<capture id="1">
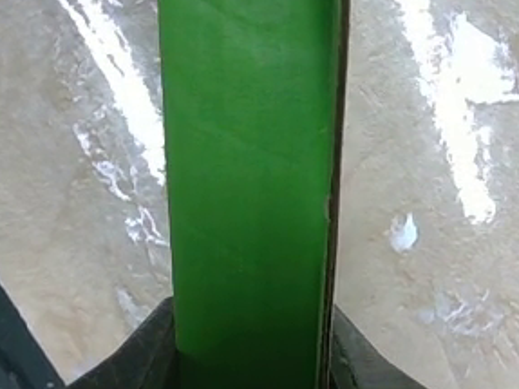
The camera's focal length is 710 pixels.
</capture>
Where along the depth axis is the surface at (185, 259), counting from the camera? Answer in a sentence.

Looking through the camera, the surface at (185, 259) is about 10.4 centimetres away.

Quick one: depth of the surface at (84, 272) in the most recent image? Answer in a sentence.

Measured from the camera, the surface at (84, 272) in the most recent image is 19.6 centimetres away.

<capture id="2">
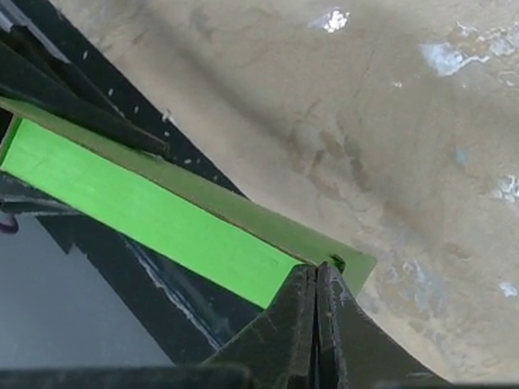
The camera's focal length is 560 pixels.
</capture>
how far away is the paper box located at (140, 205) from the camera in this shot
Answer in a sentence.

The range from the camera to the paper box located at (140, 205) is 18.2 centimetres.

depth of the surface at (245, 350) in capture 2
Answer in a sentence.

By my estimate, the surface at (245, 350) in capture 2 is 8.6 centimetres from the camera.

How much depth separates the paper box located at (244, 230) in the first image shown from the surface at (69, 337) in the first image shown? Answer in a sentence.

Taking the paper box located at (244, 230) in the first image shown as the reference, the surface at (69, 337) in the first image shown is farther away by 10.2 centimetres.

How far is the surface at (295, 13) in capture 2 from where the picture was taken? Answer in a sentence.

The camera's distance to the surface at (295, 13) in capture 2 comes out to 30.9 centimetres.

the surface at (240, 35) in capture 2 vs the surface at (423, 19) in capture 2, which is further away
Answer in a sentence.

Measured from the camera, the farther of the surface at (240, 35) in capture 2 and the surface at (423, 19) in capture 2 is the surface at (240, 35) in capture 2.

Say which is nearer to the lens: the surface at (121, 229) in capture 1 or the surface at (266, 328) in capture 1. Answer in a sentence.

The nearer to the camera, of the surface at (121, 229) in capture 1 and the surface at (266, 328) in capture 1, is the surface at (266, 328) in capture 1.

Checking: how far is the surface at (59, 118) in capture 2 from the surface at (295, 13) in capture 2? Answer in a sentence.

The distance of the surface at (59, 118) in capture 2 from the surface at (295, 13) in capture 2 is about 14.8 centimetres.

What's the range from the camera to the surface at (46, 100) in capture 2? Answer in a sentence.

The distance from the camera to the surface at (46, 100) in capture 2 is 22.1 centimetres.

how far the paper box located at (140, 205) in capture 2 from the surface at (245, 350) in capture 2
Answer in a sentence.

The real-world distance between the paper box located at (140, 205) in capture 2 and the surface at (245, 350) in capture 2 is approximately 10.4 centimetres.

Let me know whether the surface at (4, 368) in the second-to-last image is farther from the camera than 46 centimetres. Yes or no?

No

